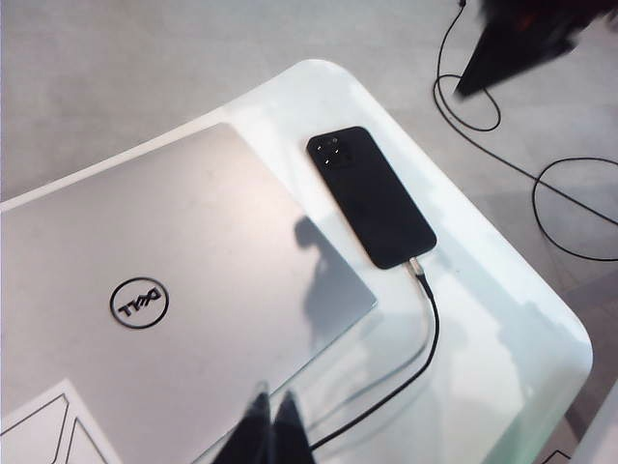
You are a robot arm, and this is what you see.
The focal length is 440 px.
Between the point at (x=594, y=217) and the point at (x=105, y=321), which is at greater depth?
point at (x=594, y=217)
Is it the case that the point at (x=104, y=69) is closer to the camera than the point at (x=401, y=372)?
No.
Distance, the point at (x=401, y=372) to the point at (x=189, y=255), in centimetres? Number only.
20.6
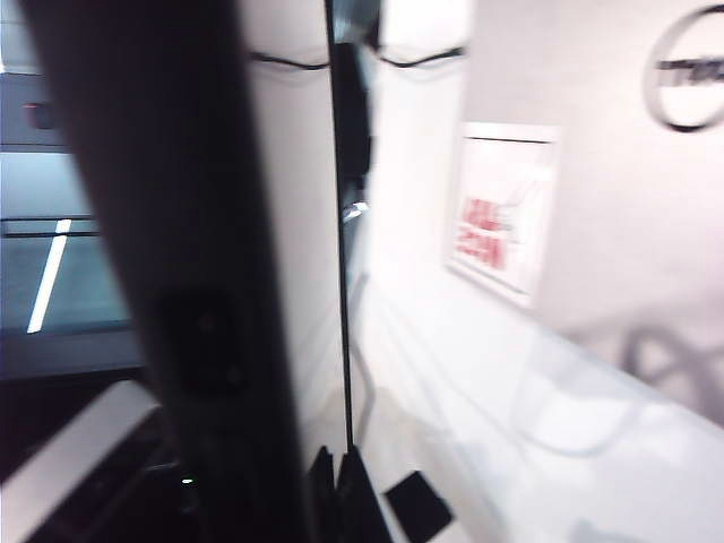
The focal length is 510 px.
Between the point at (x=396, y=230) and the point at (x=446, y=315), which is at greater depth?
point at (x=396, y=230)
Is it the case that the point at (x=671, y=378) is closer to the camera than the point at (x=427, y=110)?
Yes.
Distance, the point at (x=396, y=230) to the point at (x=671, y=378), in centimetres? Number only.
30.9
